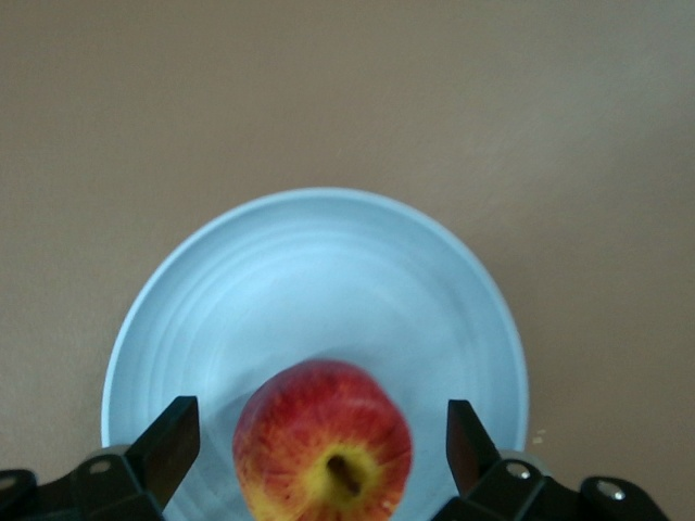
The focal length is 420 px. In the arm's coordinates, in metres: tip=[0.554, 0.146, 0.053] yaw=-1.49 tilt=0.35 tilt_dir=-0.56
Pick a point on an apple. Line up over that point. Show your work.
Apple: at (321, 447)
Going straight down, the gripper lands at: (324, 424)
Offset right in the picture ≈ -0.002 m
Offset up in the picture ≈ -0.006 m
Picture right, in the arm's axes = (cos(yaw), sin(yaw)) = (cos(-1.49), sin(-1.49)) = (0.081, -0.997)
Picture up, in the arm's axes = (-sin(yaw), cos(yaw)) = (0.997, 0.081)
Move = offset right × picture right + offset up × picture up = -0.002 × (0.081, -0.997) + (-0.006) × (0.997, 0.081) = (-0.006, 0.002) m
Target = tip + move = (0.554, 0.146) + (-0.006, 0.002) = (0.548, 0.148) m
Distance to move = √((-0.006)² + 0.002²) = 0.006 m
Already lined up (within 0.02 m)? 0.006 < 0.02, so yes
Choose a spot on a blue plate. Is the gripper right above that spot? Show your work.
Blue plate: at (341, 274)
Going straight down, the gripper lands at: (324, 424)
Offset right in the picture ≈ 0.017 m
Offset up in the picture ≈ 0.068 m
Picture right, in the arm's axes = (cos(yaw), sin(yaw)) = (cos(-1.49), sin(-1.49)) = (0.081, -0.997)
Picture up, in the arm's axes = (-sin(yaw), cos(yaw)) = (0.997, 0.081)
Move = offset right × picture right + offset up × picture up = 0.017 × (0.081, -0.997) + 0.068 × (0.997, 0.081) = (0.069, -0.011) m
Target = tip + move = (0.554, 0.146) + (0.069, -0.011) = (0.623, 0.135) m
Distance to move = √(0.069² + (-0.011)²) = 0.070 m
Lined up (within 0.02 m)? 0.070 ≥ 0.02, so no
